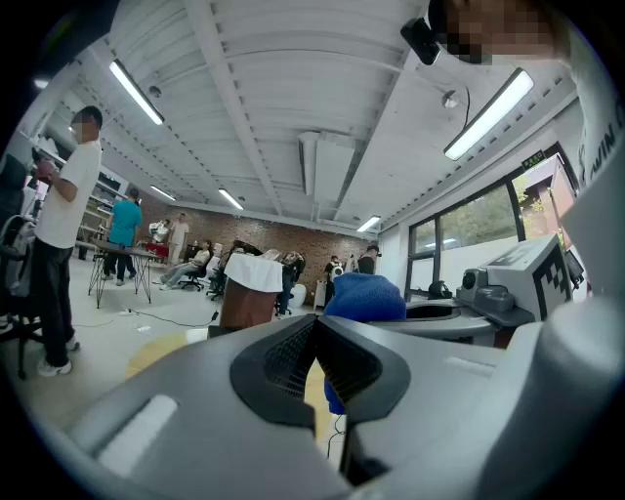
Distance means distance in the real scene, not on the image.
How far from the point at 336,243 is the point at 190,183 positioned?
513.8 cm

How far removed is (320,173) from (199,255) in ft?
11.329

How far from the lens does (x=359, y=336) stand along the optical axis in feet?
0.233

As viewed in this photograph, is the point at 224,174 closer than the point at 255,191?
Yes

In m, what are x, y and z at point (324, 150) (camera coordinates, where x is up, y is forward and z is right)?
(1.274, 1.767, 0.133)

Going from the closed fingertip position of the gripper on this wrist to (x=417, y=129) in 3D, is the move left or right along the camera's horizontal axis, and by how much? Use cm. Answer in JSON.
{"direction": "right", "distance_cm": 129.7}

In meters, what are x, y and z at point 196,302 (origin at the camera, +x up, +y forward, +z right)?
(-1.084, 2.288, -2.268)

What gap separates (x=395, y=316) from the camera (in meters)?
0.104

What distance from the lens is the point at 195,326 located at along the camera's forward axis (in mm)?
1530

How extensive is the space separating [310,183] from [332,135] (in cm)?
104.0

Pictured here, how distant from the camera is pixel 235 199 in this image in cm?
382.9

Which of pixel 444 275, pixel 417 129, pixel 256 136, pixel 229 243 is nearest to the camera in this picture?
pixel 417 129

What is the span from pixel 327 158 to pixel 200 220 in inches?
202.45

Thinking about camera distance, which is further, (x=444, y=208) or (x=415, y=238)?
(x=415, y=238)

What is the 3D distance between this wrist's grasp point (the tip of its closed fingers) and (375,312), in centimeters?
4.2

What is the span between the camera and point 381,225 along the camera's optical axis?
14.788 feet

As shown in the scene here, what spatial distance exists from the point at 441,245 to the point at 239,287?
3443 mm

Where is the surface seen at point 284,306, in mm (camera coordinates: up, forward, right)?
(-1139, 2639, -569)

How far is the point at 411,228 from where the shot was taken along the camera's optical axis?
3.465 m

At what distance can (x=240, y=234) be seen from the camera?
4.626 metres

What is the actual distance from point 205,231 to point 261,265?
16.209ft

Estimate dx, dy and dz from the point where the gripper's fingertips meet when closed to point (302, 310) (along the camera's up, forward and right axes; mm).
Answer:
(-1583, 3458, -327)

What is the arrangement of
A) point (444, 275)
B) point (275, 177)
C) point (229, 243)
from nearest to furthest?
point (444, 275) → point (275, 177) → point (229, 243)

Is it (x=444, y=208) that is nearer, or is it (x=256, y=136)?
(x=256, y=136)

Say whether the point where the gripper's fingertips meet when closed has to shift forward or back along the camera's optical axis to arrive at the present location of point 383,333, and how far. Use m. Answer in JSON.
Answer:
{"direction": "back", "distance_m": 0.040}

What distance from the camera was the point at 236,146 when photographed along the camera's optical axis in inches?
88.59

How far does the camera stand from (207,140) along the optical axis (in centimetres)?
203.4
